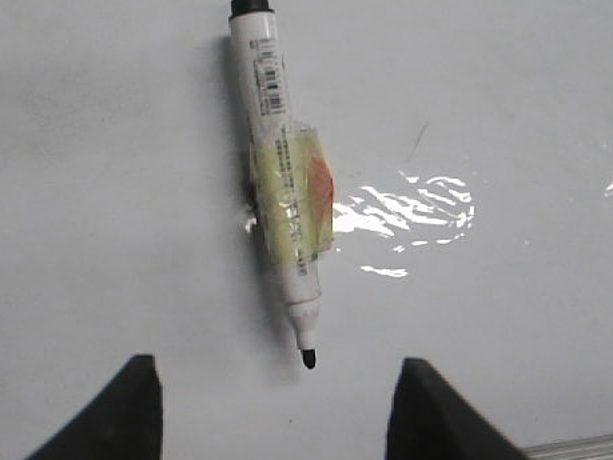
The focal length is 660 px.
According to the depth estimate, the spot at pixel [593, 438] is 10.7 inches from the camera.
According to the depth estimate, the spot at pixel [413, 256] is 10.0 inches from the camera.
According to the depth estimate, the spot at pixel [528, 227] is 10.2 inches from the camera.
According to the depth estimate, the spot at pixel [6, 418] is 9.3 inches from the camera.
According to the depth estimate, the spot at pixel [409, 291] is 10.0 inches from the camera.
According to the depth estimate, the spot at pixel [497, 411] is 10.4 inches from the camera.
